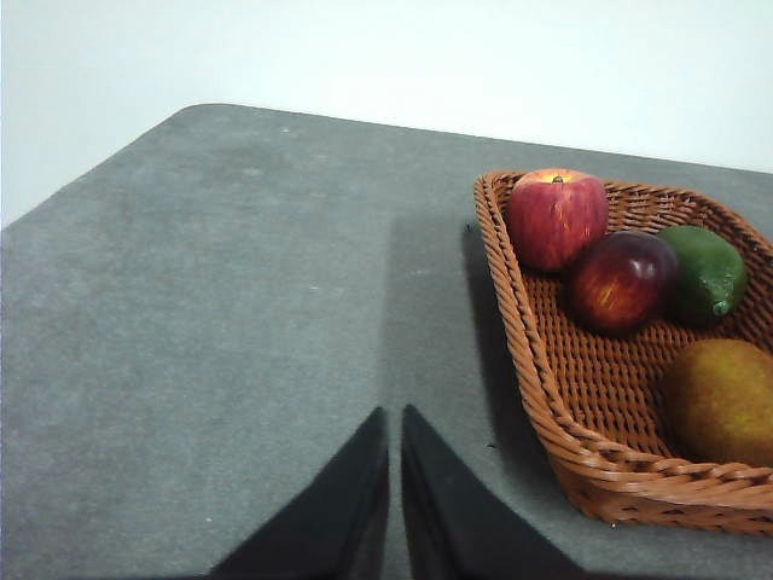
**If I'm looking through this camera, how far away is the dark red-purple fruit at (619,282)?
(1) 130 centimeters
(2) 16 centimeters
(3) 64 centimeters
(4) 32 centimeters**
(4)

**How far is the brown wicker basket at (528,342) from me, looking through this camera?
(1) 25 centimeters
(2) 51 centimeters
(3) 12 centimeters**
(1)

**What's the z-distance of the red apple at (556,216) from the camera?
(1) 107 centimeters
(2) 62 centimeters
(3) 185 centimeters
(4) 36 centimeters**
(4)

